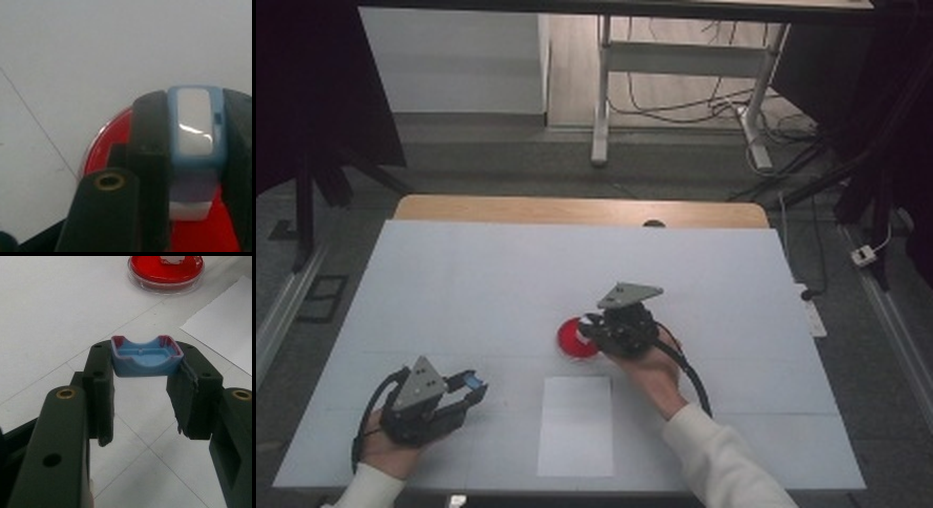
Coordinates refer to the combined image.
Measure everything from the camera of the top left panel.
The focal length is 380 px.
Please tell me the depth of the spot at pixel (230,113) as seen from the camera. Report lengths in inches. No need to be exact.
approx. 3 in
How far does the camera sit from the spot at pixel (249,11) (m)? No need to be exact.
approx. 0.20 m
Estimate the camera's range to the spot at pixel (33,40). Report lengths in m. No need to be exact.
approx. 0.21 m
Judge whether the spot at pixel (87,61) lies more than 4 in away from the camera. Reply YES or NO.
YES
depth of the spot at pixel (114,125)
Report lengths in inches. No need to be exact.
approx. 6 in
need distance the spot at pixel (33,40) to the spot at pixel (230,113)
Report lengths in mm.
approx. 148 mm
